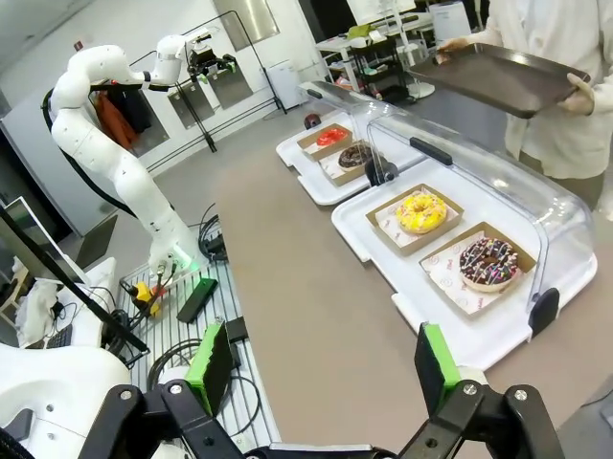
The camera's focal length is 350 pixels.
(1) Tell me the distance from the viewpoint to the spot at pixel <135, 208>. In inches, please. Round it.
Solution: 37
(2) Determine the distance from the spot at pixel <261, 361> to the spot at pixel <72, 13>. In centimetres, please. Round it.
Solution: 422
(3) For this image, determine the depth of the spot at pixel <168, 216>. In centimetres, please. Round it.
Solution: 101
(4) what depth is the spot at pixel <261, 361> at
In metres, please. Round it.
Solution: 0.54
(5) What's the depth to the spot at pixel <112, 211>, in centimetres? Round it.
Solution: 389
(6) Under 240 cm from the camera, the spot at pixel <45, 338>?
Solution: Yes
